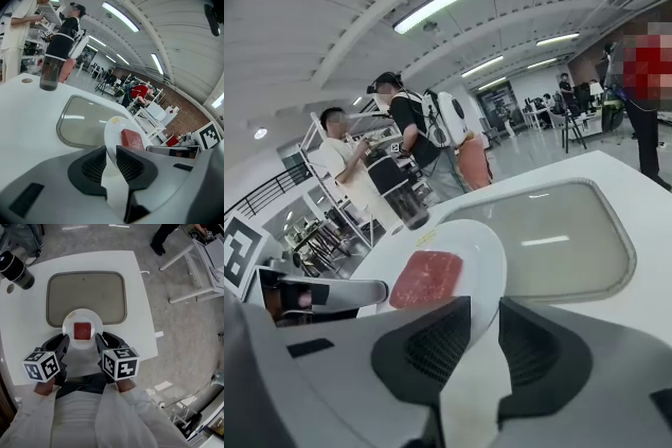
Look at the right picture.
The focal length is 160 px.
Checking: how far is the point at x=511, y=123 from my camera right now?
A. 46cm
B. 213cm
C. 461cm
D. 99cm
C
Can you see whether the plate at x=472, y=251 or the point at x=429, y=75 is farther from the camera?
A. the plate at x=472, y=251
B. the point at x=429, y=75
B
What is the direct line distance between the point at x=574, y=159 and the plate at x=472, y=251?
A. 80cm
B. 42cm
B
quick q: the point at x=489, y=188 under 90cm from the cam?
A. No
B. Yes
B
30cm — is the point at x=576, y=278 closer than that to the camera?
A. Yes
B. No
A
